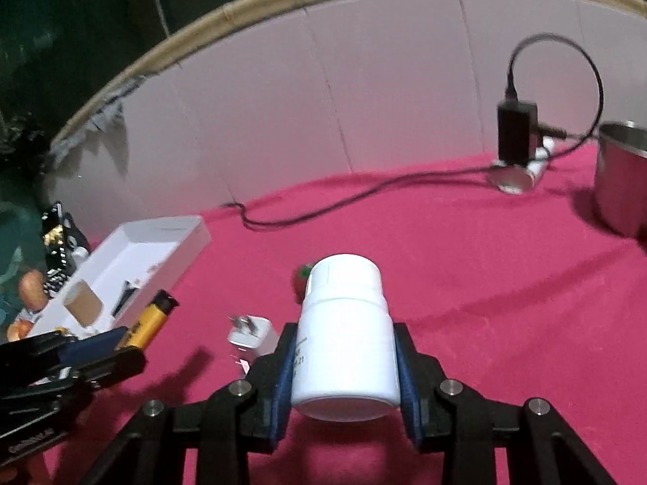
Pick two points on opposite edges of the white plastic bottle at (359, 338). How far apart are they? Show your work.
True size ≈ 3.4 cm
Edges: (296, 338), (394, 338)
Size in pixels = 394 − 296 = 98 px
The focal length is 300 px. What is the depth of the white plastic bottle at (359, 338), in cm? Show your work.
Depth = focal length × true size ÷ size in pixels = 300 × 3.4 ÷ 98 = 10.4 cm
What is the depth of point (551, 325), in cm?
16.5
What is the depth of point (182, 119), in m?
0.373
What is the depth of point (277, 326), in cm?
23.6
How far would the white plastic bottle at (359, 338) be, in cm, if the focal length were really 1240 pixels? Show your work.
Depth = focal length × true size ÷ size in pixels = 1240 × 3.4 ÷ 98 = 43.0 cm
